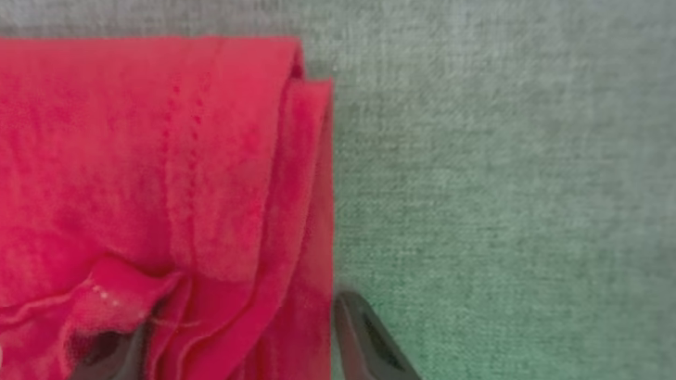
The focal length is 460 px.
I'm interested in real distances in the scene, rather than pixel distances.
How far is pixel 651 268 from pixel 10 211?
0.125m

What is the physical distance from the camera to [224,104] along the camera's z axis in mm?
77

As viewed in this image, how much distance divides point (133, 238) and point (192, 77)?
32 millimetres

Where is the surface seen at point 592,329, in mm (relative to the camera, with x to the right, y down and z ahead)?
(50, 28, 100)

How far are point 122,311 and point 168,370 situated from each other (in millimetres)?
15

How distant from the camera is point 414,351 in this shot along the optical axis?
9.6 cm

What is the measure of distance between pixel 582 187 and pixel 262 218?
6.1 cm

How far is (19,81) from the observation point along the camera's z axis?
74 millimetres

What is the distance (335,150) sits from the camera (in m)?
0.090

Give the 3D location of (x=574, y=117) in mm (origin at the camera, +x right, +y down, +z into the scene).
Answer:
(43, -13, 96)

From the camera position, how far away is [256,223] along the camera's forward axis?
0.080 metres

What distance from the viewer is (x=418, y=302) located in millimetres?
95

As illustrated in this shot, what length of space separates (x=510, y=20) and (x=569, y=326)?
6.0 cm

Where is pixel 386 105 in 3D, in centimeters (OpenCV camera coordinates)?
(0.9, -1.6, 9.1)

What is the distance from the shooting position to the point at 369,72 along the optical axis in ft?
0.296

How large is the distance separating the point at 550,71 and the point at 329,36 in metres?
0.041

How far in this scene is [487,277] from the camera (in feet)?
0.316

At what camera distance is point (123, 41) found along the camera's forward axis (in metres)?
0.081
